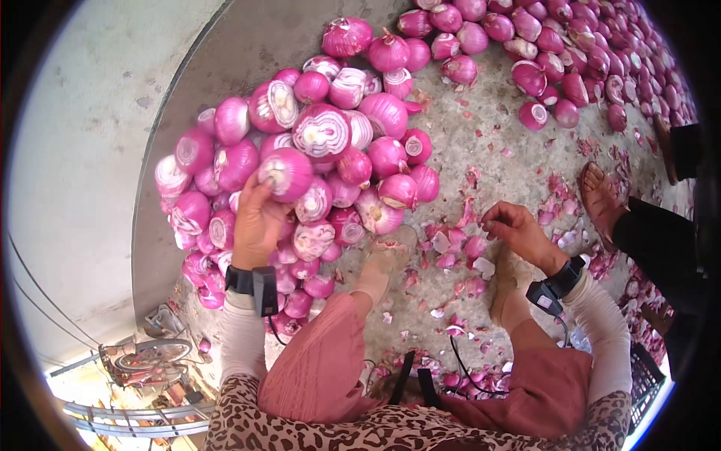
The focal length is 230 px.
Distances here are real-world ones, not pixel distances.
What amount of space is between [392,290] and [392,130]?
0.376 meters

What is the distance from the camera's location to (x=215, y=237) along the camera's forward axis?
375mm

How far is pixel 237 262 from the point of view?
0.287 meters

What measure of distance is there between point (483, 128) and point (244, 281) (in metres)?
0.534

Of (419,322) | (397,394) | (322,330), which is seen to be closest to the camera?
(322,330)

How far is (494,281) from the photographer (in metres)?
0.469

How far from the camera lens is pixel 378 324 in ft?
1.935

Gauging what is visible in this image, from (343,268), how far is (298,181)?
13.66 inches

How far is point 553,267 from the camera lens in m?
0.237

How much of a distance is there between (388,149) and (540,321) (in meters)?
0.605

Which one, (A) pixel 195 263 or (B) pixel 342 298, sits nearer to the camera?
(B) pixel 342 298

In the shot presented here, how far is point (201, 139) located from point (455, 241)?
544 millimetres

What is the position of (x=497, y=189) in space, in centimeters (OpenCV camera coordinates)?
(29.4, -6.5, 43.7)

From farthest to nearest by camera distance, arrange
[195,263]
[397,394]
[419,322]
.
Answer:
[419,322] → [195,263] → [397,394]

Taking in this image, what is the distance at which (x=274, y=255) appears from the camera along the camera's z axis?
0.472 meters

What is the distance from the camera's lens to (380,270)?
488 mm

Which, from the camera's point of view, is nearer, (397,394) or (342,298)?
(342,298)

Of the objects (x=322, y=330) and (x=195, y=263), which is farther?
(x=195, y=263)

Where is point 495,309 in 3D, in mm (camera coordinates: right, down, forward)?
(314, 212, 449)

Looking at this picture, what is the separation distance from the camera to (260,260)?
0.979ft

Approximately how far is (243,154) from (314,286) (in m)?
0.347

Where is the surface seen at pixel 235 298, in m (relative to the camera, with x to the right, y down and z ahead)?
(-0.182, 0.114, 0.283)

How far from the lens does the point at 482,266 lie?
47.2 cm
